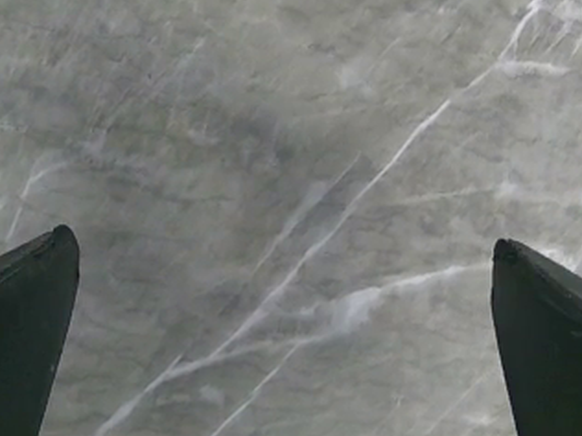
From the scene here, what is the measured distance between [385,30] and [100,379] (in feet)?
0.451

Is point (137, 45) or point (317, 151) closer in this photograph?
point (137, 45)

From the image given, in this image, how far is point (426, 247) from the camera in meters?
0.248

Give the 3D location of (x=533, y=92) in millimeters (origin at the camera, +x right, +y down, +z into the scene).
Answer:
(84, -43, 244)

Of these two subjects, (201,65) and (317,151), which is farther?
(317,151)

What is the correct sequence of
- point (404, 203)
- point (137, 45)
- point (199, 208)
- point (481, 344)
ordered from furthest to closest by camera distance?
point (481, 344)
point (404, 203)
point (199, 208)
point (137, 45)

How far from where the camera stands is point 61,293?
144 millimetres

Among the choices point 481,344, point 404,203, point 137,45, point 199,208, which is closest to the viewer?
point 137,45

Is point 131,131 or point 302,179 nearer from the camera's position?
point 131,131

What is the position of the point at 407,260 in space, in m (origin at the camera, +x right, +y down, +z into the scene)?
(0.040, 0.014, 0.247)

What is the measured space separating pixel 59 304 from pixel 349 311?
12.2 cm

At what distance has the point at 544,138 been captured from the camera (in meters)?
0.252

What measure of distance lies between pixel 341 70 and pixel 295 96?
17 millimetres

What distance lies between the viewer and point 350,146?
227mm

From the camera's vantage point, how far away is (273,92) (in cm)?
21.3

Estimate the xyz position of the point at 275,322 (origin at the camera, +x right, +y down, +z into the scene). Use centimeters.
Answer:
(-0.5, 3.4, 23.7)

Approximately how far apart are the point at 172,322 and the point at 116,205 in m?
0.042

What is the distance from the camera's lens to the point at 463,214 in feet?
0.818

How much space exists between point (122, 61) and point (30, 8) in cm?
2.7

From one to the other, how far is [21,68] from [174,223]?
6.1cm

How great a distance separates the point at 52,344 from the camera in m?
0.139

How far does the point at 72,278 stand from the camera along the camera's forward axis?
151 mm

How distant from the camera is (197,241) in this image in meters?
0.219
